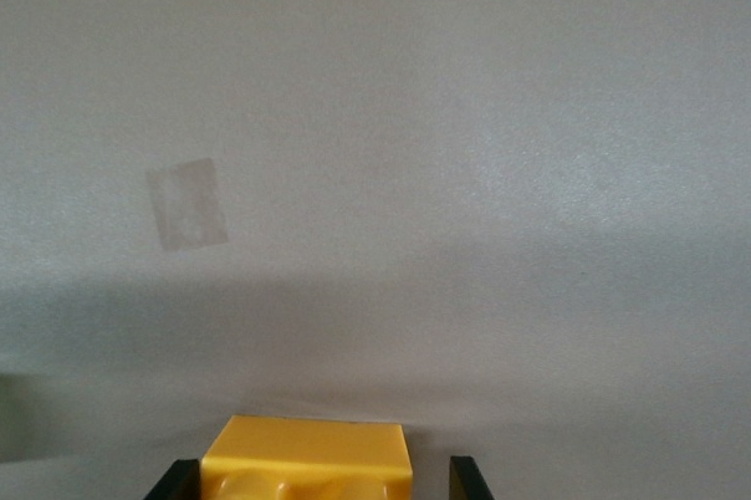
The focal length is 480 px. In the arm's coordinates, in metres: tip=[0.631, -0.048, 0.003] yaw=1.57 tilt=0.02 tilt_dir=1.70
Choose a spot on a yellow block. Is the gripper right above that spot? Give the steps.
Yellow block: pixel (312, 490)
Where the gripper would land: (326, 472)
Gap right in the image ≈ -0.003 m
Gap up in the image ≈ 0.005 m (measured in the arm's xy plane; from this camera angle, the point appears below the landing spot)
Image right, in the arm's axes = (cos(yaw), sin(yaw)) = (cos(1.57), sin(1.57)) = (0.001, 1.000)
Image up, in the arm's axes = (-sin(yaw), cos(yaw)) = (-1.000, 0.001)
Move = gap right × image right + gap up × image up = -0.003 × (0.001, 1.000) + 0.005 × (-1.000, 0.001) = (-0.005, -0.003) m
Target = tip + move = (0.631, -0.048) + (-0.005, -0.003) = (0.626, -0.051) m
Length of the move = √((-0.005)² + (-0.003)²) = 0.006 m
Lined up (within 0.02 m)? 0.006 < 0.02, so yes
